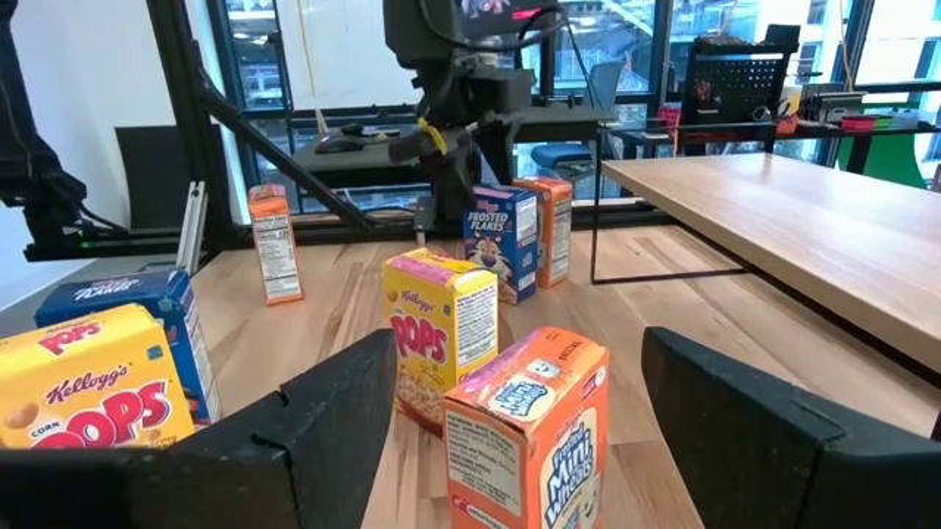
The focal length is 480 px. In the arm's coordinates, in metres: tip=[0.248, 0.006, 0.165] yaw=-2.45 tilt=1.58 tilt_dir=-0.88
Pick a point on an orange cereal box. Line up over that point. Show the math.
Orange cereal box: pixel (93, 390)
Going straight down, the gripper lands: below the picture
Error right in the picture ≈ -0.209 m
Error up in the picture ≈ 0.107 m
Picture right, in the arm's axes = (cos(yaw), sin(yaw)) = (cos(-2.45), sin(-2.45)) = (-0.770, -0.638)
Picture up, in the arm's axes = (-sin(yaw), cos(yaw)) = (0.638, -0.770)
Move = error right × picture right + error up × picture up = -0.209 × (-0.770, -0.638) + 0.107 × (0.638, -0.770) = (0.229, 0.051) m
New position = tip + move = (0.248, 0.006) + (0.229, 0.051) = (0.477, 0.057) m
Distance to move = √(0.229² + 0.051²) = 0.235 m
Already lined up (within 0.02 m)? 0.235 ≥ 0.02, so no
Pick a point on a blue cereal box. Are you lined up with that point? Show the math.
Blue cereal box: pixel (502, 227)
Going straight down, the gripper lands: below the picture
Error right in the picture ≈ 0.011 m
Error up in the picture ≈ 0.392 m
Picture right, in the arm's axes = (cos(yaw), sin(yaw)) = (cos(-2.45), sin(-2.45)) = (-0.770, -0.638)
Picture up, in the arm's axes = (-sin(yaw), cos(yaw)) = (0.638, -0.770)
Move = error right × picture right + error up × picture up = 0.011 × (-0.770, -0.638) + 0.392 × (0.638, -0.770) = (0.242, -0.309) m
New position = tip + move = (0.248, 0.006) + (0.242, -0.309) = (0.490, -0.303) m
Distance to move = √(0.242² + (-0.309)²) = 0.392 m
Lined up (within 0.02 m)? 0.392 ≥ 0.02, so no
